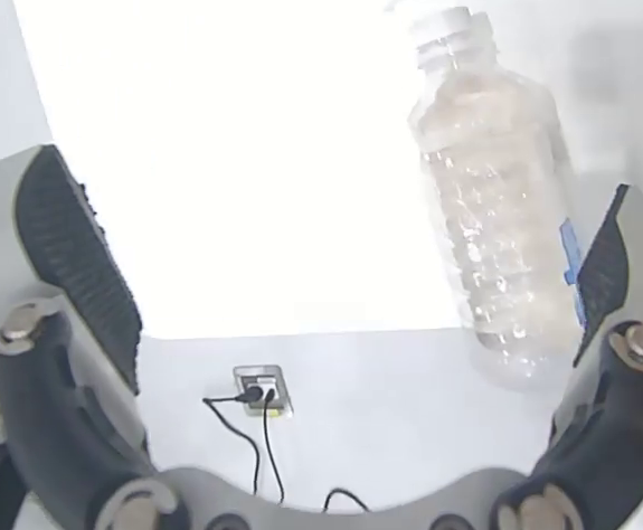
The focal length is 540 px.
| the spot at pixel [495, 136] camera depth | 0.243m |
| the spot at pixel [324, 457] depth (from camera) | 1.217m |
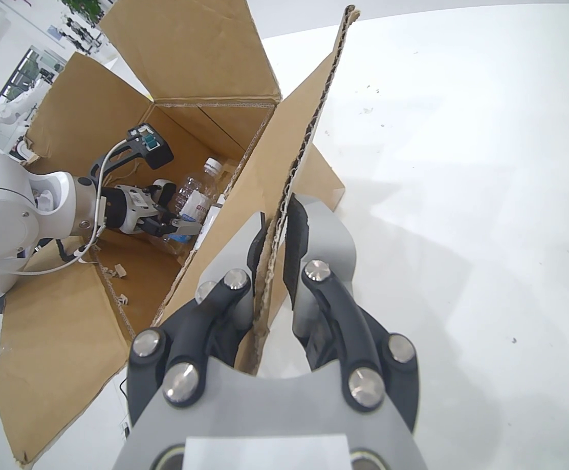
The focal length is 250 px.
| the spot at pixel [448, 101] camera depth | 0.277m |
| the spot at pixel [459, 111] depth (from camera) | 0.267m |
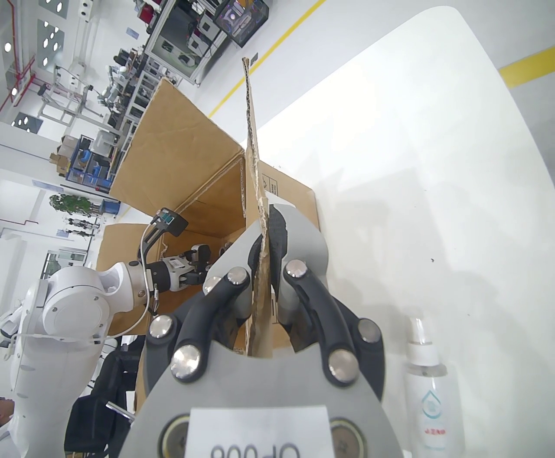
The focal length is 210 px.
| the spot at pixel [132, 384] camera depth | 1.519m |
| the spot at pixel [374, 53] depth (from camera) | 0.342m |
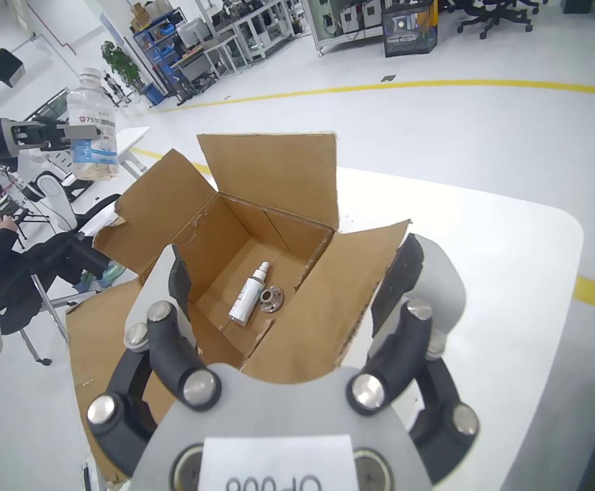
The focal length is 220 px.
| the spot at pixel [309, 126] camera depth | 2.065m |
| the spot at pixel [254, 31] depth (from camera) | 3.775m |
